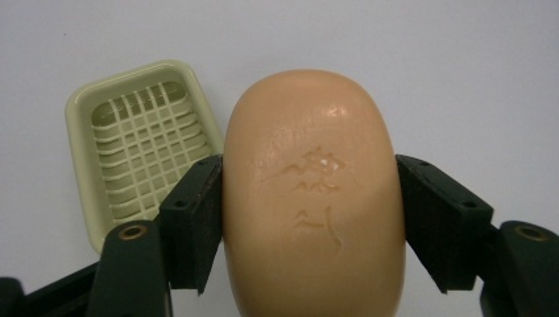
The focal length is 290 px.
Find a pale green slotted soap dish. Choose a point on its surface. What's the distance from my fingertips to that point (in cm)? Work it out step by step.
Where the fingertips would meet: at (304, 177), depth ~ 11.4 cm
Pale green slotted soap dish: at (144, 130), depth ~ 19.5 cm
Forward = object depth - fingertip depth = 19.5 - 11.4 = 8.1 cm
Right of the fingertips ~ -10.2 cm
Down from the fingertips ~ -2.7 cm
Distance = sqrt(forward**2 + right**2 + down**2) = sqrt(8.1**2 + (-10.2)**2 + (-2.7)**2) = 13.3 cm
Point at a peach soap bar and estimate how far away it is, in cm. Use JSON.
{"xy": [315, 239], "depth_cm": 7.4}
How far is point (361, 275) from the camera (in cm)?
7.4
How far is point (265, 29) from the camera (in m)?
0.254
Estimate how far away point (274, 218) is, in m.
0.075
